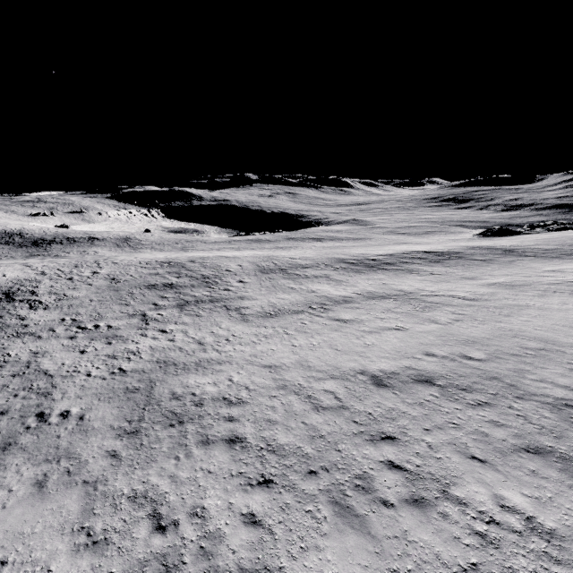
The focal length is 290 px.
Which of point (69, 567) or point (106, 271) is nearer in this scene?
point (69, 567)

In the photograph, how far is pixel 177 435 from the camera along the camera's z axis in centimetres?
1048

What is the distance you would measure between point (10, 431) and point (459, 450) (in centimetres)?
1683

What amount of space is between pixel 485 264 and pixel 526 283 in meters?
10.1

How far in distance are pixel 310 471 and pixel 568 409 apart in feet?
29.9

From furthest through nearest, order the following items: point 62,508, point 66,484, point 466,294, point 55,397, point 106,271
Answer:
point 106,271 → point 466,294 → point 55,397 → point 66,484 → point 62,508

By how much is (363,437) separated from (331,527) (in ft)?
10.3

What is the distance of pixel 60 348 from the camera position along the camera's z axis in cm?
1908

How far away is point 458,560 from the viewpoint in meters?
5.90

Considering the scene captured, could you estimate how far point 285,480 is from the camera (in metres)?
8.16

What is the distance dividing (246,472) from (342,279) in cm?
2618

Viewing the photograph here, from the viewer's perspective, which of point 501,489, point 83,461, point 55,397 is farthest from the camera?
point 55,397

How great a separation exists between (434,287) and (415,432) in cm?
2159

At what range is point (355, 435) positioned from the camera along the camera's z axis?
9555mm

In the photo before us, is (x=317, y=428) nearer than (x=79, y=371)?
Yes

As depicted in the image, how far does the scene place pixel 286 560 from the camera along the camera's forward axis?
621cm

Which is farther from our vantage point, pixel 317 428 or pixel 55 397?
pixel 55 397

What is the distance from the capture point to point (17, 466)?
9.84 metres

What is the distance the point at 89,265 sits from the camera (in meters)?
40.3

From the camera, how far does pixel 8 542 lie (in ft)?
24.0

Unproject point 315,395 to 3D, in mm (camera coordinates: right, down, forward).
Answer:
(1219, 4556, 12000)

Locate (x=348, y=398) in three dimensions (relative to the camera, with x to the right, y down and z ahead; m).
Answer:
(2.50, 4.52, 11.53)

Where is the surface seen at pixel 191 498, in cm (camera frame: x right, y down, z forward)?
(-264, 586, 793)
